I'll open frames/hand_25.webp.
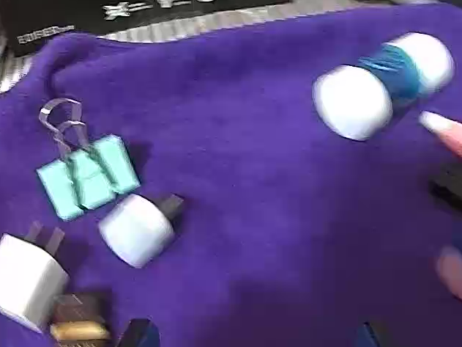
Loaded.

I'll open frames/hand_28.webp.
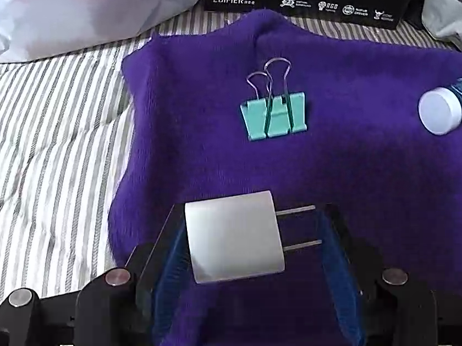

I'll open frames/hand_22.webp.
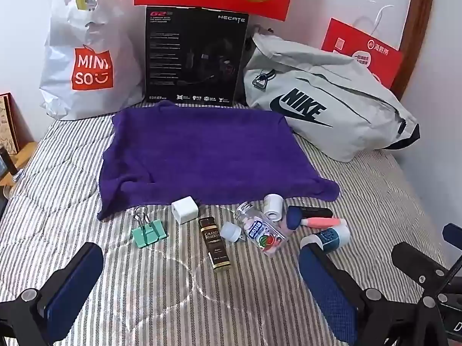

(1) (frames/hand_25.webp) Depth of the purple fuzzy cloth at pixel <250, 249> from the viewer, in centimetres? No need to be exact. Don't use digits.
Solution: Twenty centimetres
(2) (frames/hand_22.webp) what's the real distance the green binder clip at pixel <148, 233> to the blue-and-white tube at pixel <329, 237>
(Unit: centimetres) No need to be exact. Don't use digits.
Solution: Twenty-five centimetres
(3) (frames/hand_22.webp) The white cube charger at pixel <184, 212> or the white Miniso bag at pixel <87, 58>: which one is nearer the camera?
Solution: The white cube charger
